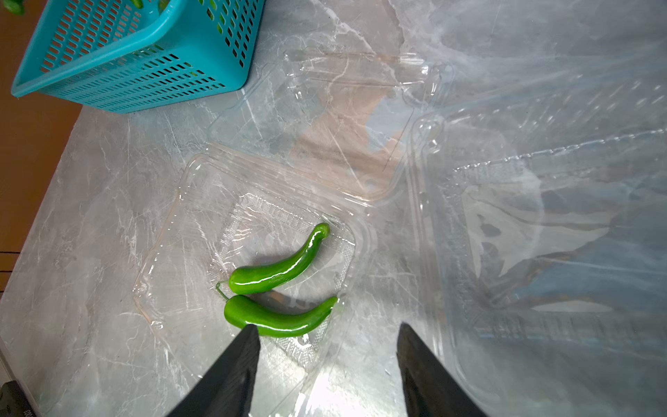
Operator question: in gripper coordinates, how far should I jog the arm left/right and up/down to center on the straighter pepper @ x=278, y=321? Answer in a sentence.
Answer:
It's 4.0 cm to the left and 7.3 cm down.
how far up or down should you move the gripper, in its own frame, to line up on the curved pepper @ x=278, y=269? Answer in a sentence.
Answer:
For the arm to point straight at the curved pepper @ x=278, y=269, its up/down shift in the end effector's frame is 4.4 cm down.
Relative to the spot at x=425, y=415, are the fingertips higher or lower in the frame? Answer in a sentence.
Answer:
In the frame, the fingertips appear higher than the spot at x=425, y=415.
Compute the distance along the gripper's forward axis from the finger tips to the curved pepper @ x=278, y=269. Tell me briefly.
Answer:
Approximately 8.8 cm.
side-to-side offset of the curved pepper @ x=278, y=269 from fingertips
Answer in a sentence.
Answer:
It's 4.1 cm to the left.
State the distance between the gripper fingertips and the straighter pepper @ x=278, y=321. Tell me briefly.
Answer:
Something like 10.6 cm.
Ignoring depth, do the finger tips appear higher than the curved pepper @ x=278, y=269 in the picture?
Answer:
No.
